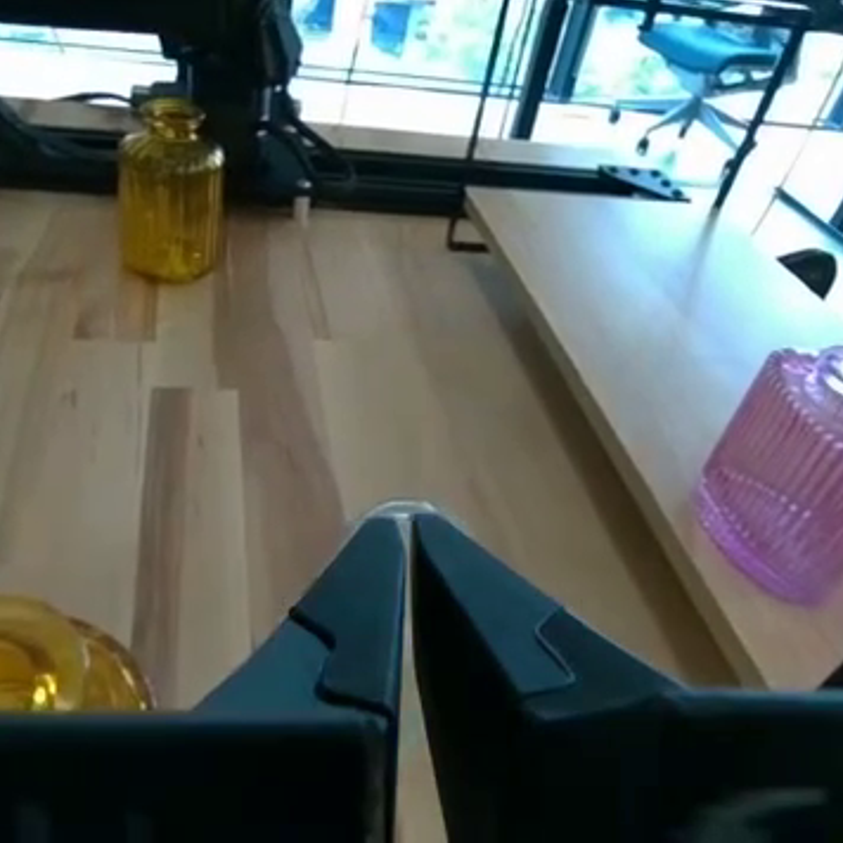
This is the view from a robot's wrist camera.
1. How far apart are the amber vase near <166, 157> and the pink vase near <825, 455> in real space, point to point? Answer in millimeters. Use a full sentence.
The actual distance between the amber vase near <166, 157> and the pink vase near <825, 455> is close to 350 millimeters.
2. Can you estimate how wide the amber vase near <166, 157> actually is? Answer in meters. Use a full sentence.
Measured across, the amber vase near <166, 157> comes to 0.058 meters.
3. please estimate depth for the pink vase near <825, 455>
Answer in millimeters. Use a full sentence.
Relative to the camera, the pink vase near <825, 455> sits at a depth of 250 millimeters.
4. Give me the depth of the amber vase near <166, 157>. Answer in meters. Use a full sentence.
The camera is separated from the amber vase near <166, 157> by 0.431 meters.
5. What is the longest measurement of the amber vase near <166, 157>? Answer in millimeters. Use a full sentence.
Measured end to end, the amber vase near <166, 157> is approximately 104 millimeters.
